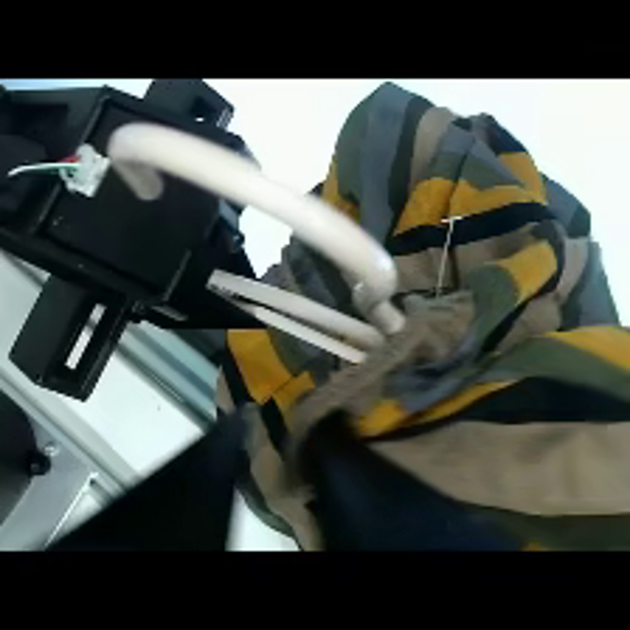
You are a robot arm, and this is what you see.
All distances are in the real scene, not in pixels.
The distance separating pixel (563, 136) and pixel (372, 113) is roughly 12.3 centimetres.
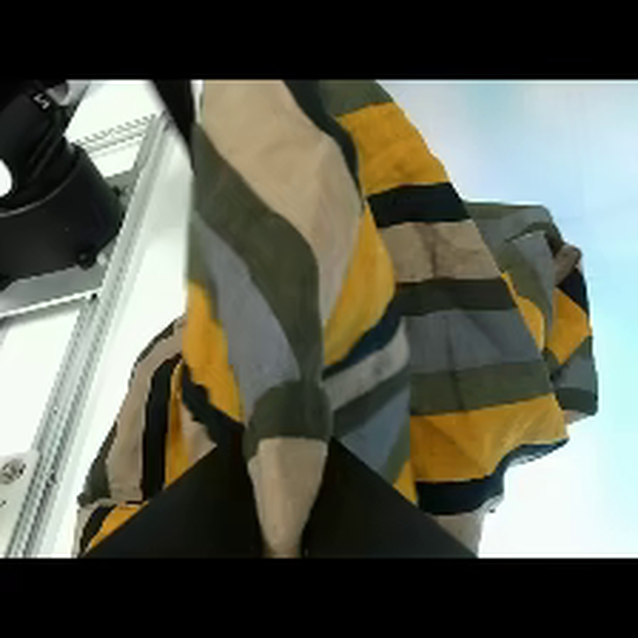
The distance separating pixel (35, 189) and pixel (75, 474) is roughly 27.5 centimetres.
